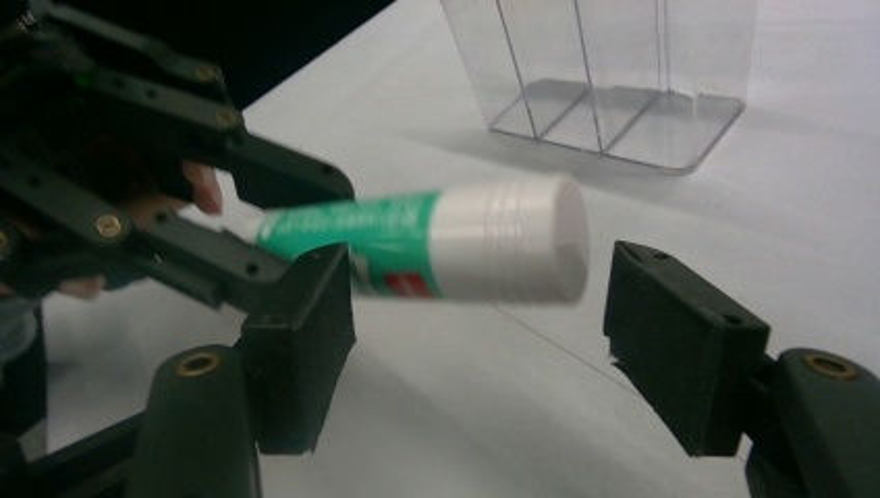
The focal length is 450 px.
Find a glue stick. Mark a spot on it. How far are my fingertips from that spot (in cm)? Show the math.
Where the fingertips would meet: pixel (474, 274), depth ≈ 11.2 cm
Glue stick: pixel (472, 243), depth ≈ 10.0 cm
Ahead = object depth − fingertip depth = 10.0 − 11.2 = -1.2 cm
Right of the fingertips ≈ -0.2 cm
Down from the fingertips ≈ -0.8 cm
Straight-line distance = √(ahead² + right² + down²) = √((-1.2)² + (-0.2)² + (-0.8)²) = 1.5 cm
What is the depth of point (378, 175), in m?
0.299
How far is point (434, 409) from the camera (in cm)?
16.9
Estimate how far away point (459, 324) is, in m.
0.192
